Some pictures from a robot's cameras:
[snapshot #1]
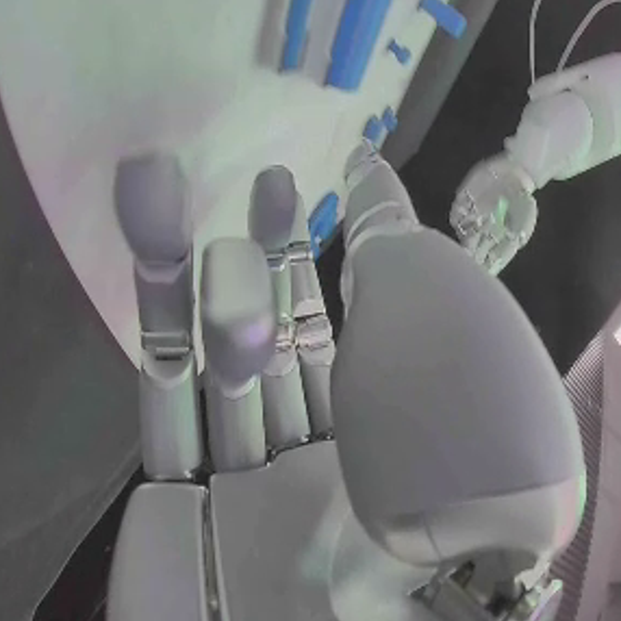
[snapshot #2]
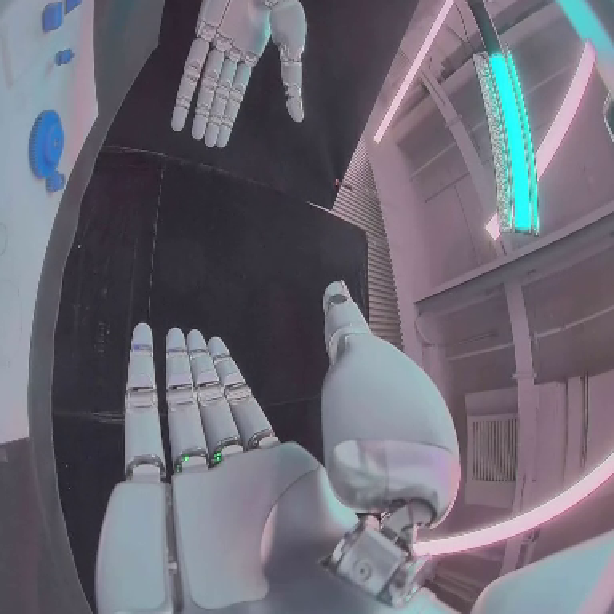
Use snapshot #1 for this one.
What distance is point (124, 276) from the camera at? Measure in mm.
147 mm.
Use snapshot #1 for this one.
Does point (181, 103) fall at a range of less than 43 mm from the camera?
Nope.
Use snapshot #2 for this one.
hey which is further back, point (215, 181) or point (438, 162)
Point (438, 162).
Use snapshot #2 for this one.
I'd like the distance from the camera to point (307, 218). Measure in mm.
1031 mm.
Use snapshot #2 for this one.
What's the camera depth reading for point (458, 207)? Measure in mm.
2054 mm.
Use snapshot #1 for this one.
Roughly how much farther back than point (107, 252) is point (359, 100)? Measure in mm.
109 mm.
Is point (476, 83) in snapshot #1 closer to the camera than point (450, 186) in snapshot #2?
Yep.
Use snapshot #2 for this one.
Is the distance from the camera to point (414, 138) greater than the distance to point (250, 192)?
Yep.
